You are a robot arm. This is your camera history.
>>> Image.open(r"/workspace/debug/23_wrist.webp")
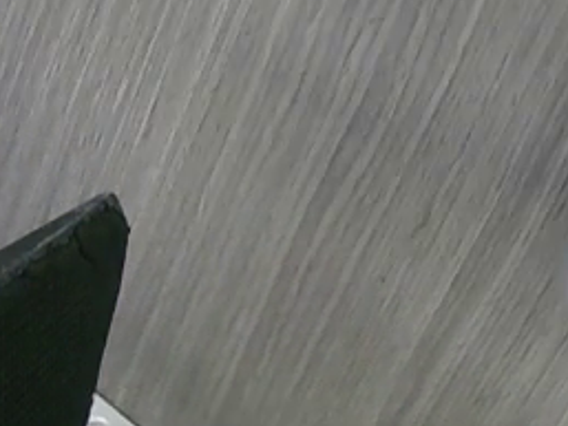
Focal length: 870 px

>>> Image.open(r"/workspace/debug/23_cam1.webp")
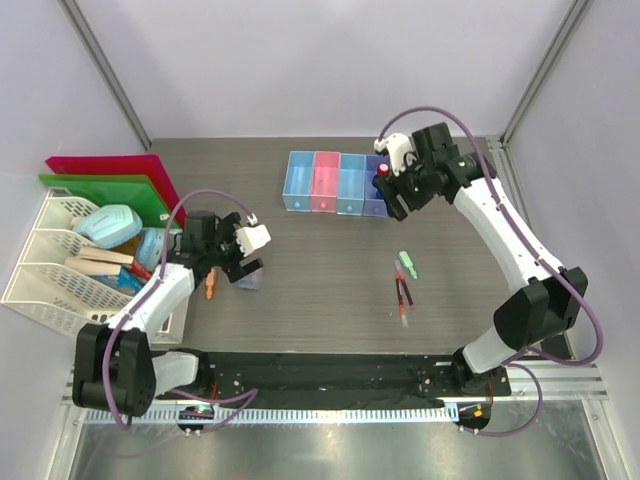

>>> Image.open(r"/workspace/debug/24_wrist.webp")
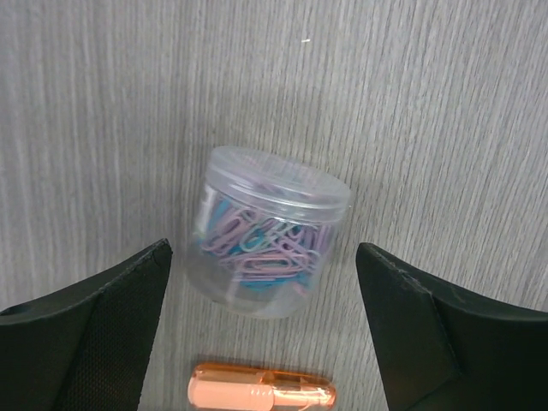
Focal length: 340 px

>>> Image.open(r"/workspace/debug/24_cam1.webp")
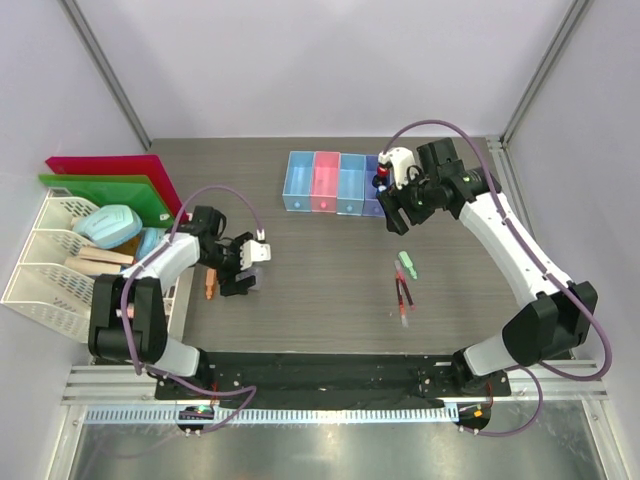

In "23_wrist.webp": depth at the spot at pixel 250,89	249 mm
